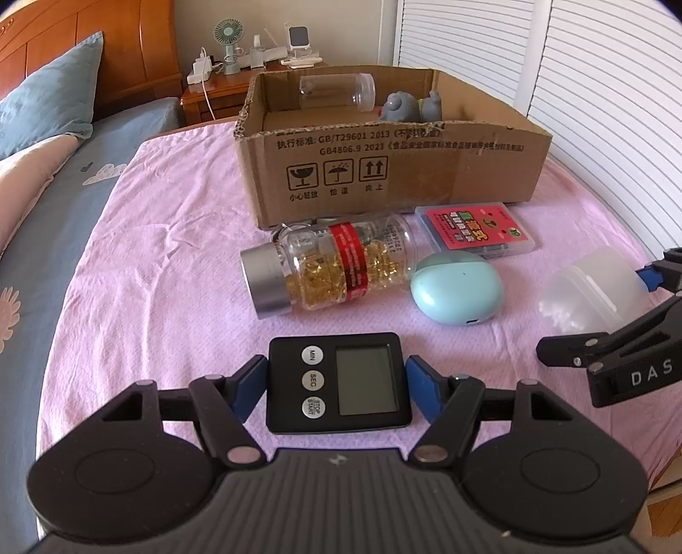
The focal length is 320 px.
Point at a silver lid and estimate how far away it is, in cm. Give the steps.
Location: (261, 268)
Opposite edges: (256, 246), (274, 315)
Size in the image = √((274 - 256)² + (315 - 246)²) = 71 px
Physical size ≈ 3.6 cm
Depth = focal length × physical size / size in the image = 320 × 3.6 / 71 = 16.2 cm
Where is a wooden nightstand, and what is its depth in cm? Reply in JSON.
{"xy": [226, 91], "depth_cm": 72.8}
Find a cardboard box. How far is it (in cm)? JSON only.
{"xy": [320, 162], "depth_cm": 19.5}
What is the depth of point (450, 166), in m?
0.214
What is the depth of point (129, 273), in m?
0.204
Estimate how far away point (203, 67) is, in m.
0.725
